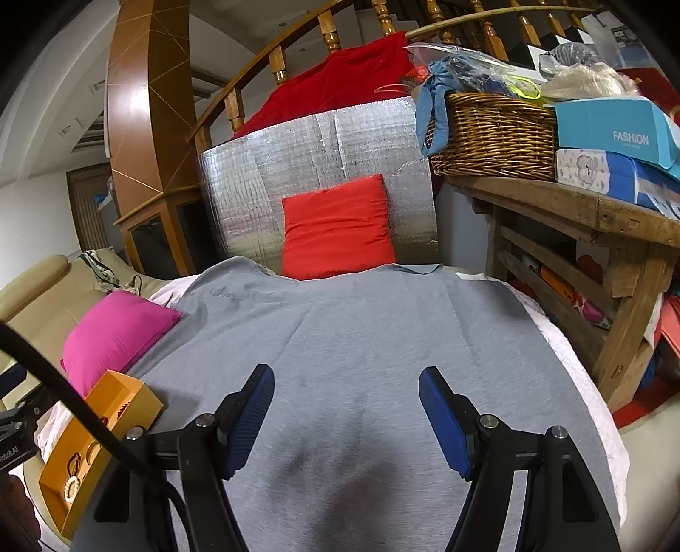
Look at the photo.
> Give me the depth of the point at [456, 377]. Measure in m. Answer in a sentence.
The camera sees the point at [456, 377] at a depth of 0.334 m.
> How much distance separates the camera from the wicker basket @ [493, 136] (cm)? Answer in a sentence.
The depth of the wicker basket @ [493, 136] is 43.8 cm.
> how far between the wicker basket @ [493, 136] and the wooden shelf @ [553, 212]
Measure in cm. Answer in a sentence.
Between the wicker basket @ [493, 136] and the wooden shelf @ [553, 212], the distance is 27.8 cm.
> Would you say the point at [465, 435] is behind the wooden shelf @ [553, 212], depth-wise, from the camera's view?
no
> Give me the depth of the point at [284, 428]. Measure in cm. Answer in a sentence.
From where the picture was taken, the point at [284, 428] is about 31.0 cm away.
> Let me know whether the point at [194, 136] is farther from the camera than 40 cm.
yes
